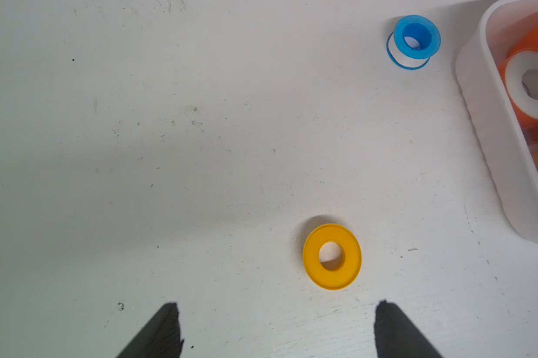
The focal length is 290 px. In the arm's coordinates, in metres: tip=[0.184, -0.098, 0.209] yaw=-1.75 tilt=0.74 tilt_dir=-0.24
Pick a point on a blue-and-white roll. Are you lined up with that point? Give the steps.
Blue-and-white roll: pixel (412, 44)
Going straight down, the gripper lands at: (276, 266)
Offset right in the image ≈ 0.162 m
Offset up in the image ≈ 0.237 m
Image right, in the arm's axes = (cos(yaw), sin(yaw)) = (cos(-1.75), sin(-1.75)) = (-0.178, -0.984)
Image up, in the arm's axes = (-sin(yaw), cos(yaw)) = (0.984, -0.178)
Move = offset right * image right + offset up * image up = 0.162 * (-0.178, -0.984) + 0.237 * (0.984, -0.178) = (0.204, -0.202) m
Target = tip + move = (0.184, -0.098) + (0.204, -0.202) = (0.388, -0.300) m
Distance to move = sqrt(0.204^2 + (-0.202)^2) = 0.287 m
Lined up (within 0.02 m)? 0.287 >= 0.02, so no
